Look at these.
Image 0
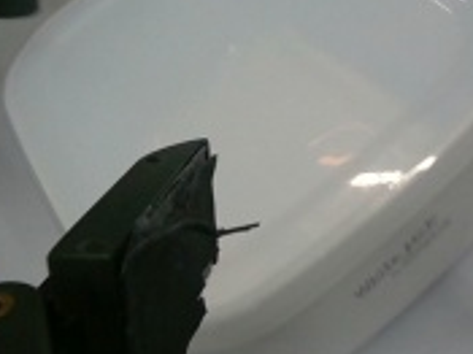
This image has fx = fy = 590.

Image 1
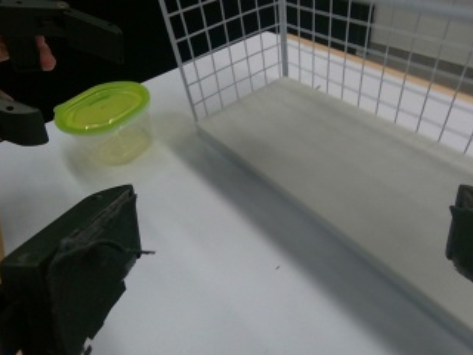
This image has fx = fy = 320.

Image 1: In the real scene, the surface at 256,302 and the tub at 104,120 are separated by 251 mm, point to point.
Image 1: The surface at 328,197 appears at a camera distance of 283 mm.
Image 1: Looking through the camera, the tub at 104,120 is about 360 mm away.
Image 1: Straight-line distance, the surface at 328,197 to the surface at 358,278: 74 mm.
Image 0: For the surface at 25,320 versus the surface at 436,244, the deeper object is the surface at 436,244.
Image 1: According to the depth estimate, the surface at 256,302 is 245 mm from the camera.
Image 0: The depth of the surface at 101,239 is 68 mm.
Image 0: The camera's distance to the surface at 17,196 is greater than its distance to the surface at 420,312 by 92 mm.
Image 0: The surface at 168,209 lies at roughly 77 mm from the camera.
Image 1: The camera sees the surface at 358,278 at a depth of 242 mm.
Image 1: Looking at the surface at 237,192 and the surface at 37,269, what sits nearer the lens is the surface at 37,269.
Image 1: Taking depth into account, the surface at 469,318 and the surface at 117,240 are 224 mm apart.
